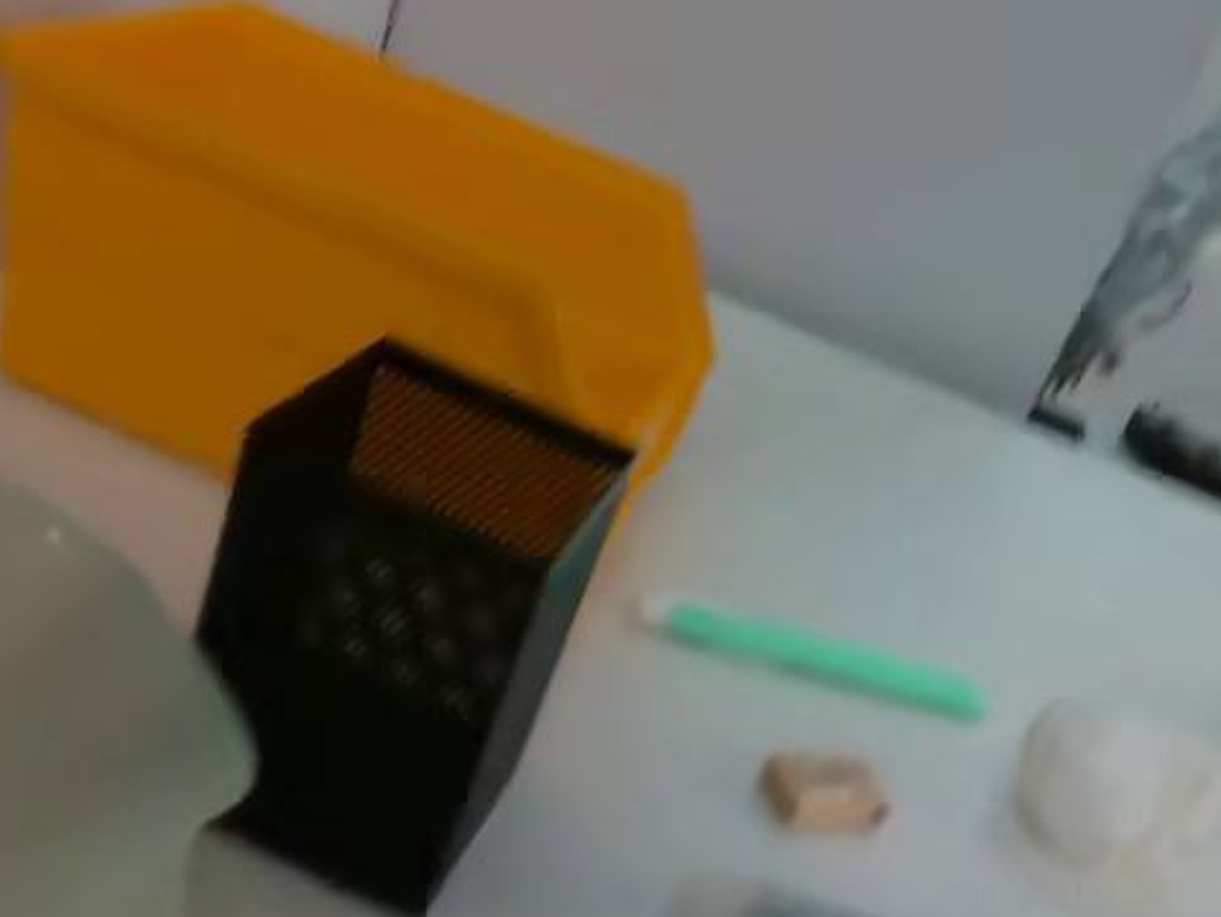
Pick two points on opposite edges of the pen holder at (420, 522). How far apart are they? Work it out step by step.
Physical size ~ 12.2 cm
Edges: (280, 853), (468, 381)
Size in pixels = sqrt((468 - 280)**2 + (853 - 381)**2) = 508 px
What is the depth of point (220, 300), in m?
0.480
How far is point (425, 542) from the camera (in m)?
0.327
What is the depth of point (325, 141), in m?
0.580
